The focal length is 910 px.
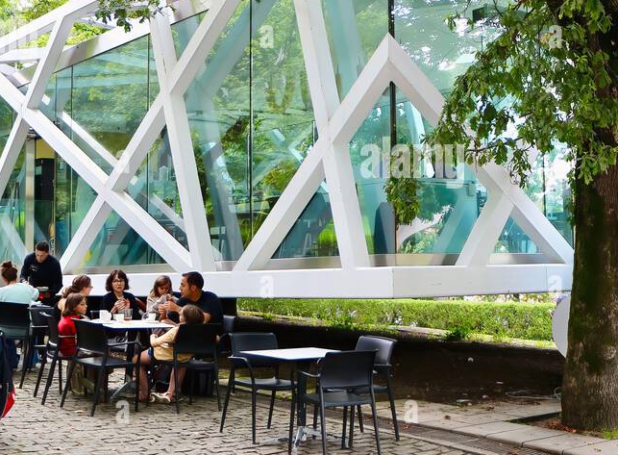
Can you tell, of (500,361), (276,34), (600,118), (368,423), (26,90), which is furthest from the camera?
(26,90)

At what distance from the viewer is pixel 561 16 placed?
24.5 ft

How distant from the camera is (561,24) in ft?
26.2

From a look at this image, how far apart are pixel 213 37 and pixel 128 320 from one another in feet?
15.1

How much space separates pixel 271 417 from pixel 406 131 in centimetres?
397

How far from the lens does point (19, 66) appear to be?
21.7 m

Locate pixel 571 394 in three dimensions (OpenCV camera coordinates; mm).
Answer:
(2569, 1643, 8700)

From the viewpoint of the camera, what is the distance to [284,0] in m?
12.2

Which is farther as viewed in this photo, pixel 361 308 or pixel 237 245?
pixel 361 308

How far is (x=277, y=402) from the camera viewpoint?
11.2 metres

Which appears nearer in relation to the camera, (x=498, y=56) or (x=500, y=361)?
(x=498, y=56)

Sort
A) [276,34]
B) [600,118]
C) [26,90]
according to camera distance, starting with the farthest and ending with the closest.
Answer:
[26,90] → [276,34] → [600,118]

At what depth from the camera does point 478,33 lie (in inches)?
433

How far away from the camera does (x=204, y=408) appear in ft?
34.2

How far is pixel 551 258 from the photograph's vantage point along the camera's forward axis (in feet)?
40.4

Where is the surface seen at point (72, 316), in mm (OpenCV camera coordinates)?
(-2741, 1043, 11035)

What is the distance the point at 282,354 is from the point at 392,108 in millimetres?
3876

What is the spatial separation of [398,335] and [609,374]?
11101mm

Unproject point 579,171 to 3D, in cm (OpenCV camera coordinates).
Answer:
(257, -53, 840)

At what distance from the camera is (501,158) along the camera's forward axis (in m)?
8.27

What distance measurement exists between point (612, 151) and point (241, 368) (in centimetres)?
688

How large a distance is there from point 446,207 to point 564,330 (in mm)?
2084

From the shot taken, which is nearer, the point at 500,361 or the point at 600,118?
the point at 600,118
